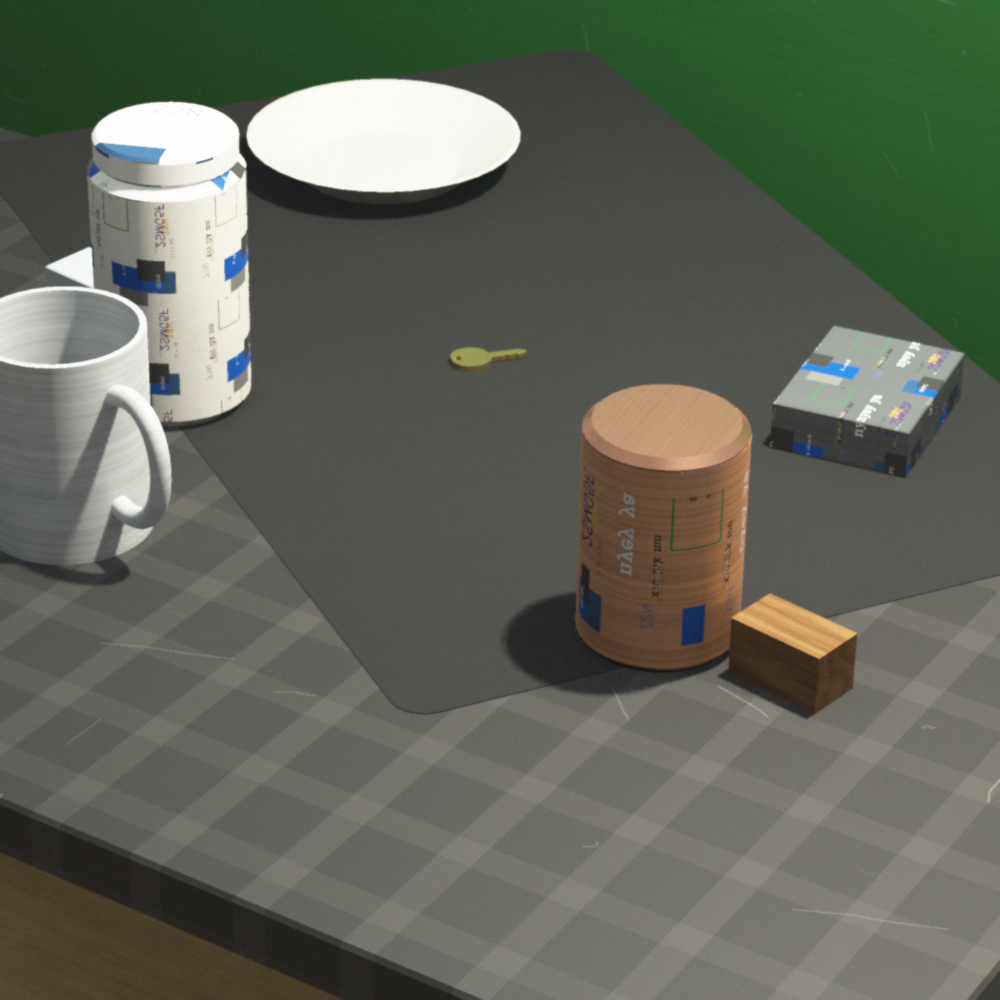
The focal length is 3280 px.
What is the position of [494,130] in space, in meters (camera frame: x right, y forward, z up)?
(-0.003, 1.921, 0.216)

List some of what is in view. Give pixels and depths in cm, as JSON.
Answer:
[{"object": "box", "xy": [867, 401], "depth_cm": 162.4}, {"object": "plate", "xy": [383, 139], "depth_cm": 193.9}]

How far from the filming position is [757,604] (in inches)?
57.30

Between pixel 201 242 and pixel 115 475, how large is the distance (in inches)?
5.49

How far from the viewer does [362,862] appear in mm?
1335

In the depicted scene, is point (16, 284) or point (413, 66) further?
point (413, 66)

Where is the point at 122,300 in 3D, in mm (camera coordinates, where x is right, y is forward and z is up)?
(-177, 1536, 93)

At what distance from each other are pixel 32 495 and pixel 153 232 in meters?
0.153

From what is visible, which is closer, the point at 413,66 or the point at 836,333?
the point at 836,333

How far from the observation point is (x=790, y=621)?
1.444 meters

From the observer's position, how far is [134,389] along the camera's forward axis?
4.947 feet

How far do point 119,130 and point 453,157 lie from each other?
359 millimetres

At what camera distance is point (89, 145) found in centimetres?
193.5

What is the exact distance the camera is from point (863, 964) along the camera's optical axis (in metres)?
1.283

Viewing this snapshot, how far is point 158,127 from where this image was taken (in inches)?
63.04

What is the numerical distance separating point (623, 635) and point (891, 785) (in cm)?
14.0

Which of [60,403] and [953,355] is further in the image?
[953,355]

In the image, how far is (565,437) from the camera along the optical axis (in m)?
1.641
